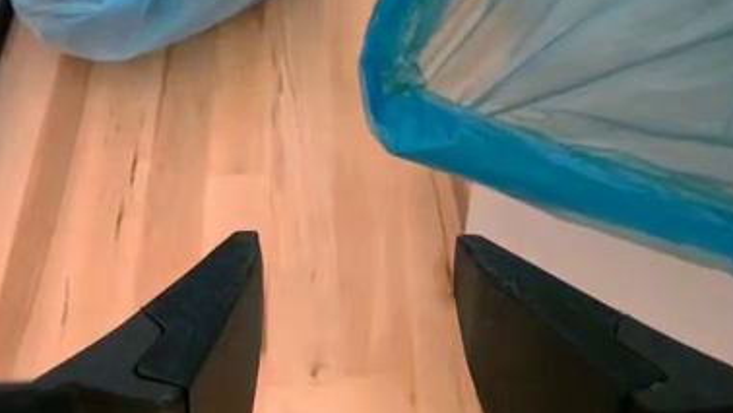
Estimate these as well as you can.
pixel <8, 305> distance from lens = 0.390 m
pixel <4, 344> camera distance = 0.378 m
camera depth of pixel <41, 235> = 0.413 m
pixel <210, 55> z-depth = 0.493 m
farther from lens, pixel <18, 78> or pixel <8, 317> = pixel <18, 78>
